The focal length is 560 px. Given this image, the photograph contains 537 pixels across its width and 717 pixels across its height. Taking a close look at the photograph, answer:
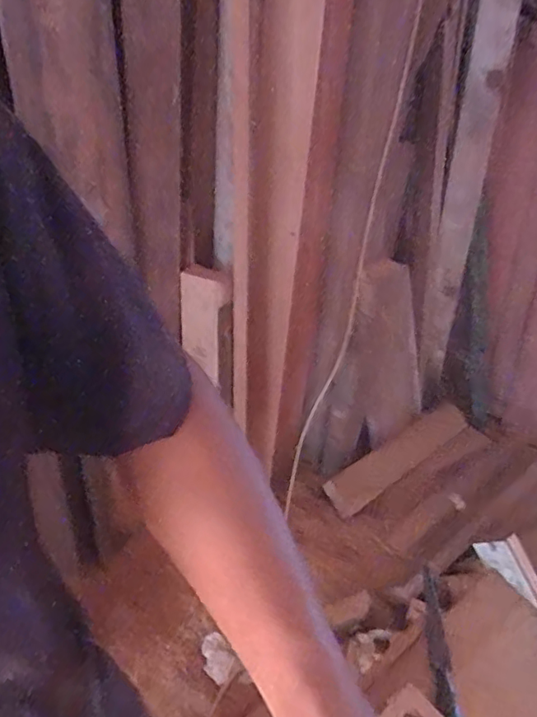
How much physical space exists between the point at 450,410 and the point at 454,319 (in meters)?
0.28

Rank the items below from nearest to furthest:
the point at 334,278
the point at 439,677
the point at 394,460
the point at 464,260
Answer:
the point at 439,677 → the point at 334,278 → the point at 464,260 → the point at 394,460

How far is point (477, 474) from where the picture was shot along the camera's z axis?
155.0 cm

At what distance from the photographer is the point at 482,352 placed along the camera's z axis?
1.59 m

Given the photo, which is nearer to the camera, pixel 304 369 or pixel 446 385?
pixel 304 369

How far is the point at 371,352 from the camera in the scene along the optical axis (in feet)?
5.04

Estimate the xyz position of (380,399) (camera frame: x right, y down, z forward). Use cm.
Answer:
(33.5, 12.2, 167.2)

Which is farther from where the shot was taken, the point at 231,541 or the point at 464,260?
the point at 464,260

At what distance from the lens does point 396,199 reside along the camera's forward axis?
121.2cm

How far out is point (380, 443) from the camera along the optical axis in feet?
5.22

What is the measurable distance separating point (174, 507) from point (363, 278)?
0.97 m

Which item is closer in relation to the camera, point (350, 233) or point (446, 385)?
point (350, 233)

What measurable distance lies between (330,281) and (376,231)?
0.17 metres

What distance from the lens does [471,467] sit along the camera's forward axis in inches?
61.70

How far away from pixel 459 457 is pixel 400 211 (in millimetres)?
769

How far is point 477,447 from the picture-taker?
5.284ft

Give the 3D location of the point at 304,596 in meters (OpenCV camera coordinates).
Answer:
(0.019, 0.123, 0.290)

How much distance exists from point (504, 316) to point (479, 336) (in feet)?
0.41

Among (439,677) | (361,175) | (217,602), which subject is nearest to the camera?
(217,602)

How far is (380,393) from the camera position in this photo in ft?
5.43

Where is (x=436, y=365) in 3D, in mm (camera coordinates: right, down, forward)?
(519, 22, 1737)

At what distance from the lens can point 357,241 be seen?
44.10 inches

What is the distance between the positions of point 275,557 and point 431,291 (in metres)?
1.37
